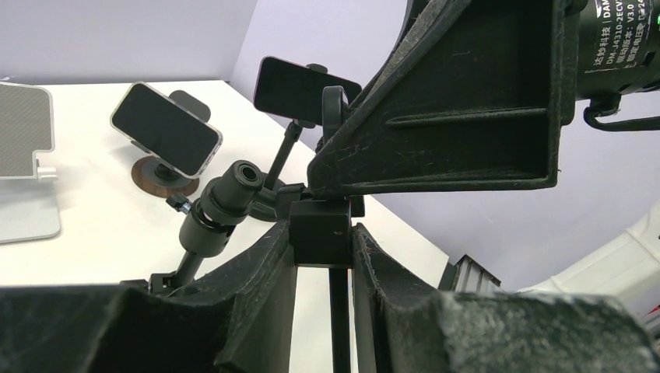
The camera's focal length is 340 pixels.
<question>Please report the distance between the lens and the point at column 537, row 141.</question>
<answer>10.5cm.</answer>
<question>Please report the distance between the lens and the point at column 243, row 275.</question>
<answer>8.6cm.</answer>
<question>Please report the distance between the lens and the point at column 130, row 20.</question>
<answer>59.2cm.</answer>
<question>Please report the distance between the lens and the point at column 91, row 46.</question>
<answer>56.9cm.</answer>
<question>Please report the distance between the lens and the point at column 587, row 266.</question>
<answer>36.9cm.</answer>
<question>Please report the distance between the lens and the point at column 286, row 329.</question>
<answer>11.0cm.</answer>
